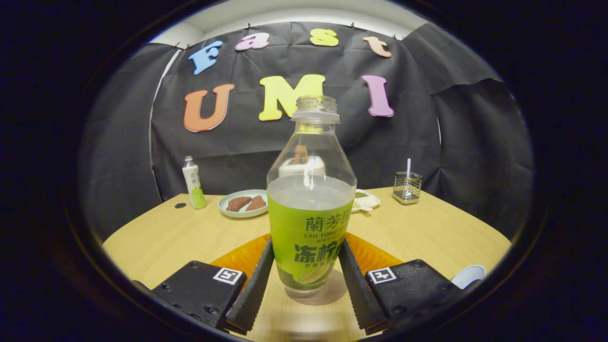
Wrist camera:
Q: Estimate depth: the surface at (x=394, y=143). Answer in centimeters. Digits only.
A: 69
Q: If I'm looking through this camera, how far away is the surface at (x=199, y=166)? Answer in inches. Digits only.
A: 24
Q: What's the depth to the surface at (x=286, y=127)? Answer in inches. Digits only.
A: 26
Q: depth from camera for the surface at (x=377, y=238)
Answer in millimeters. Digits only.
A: 270
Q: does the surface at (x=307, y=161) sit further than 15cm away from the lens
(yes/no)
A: No
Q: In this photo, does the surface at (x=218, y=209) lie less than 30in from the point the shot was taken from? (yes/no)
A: Yes
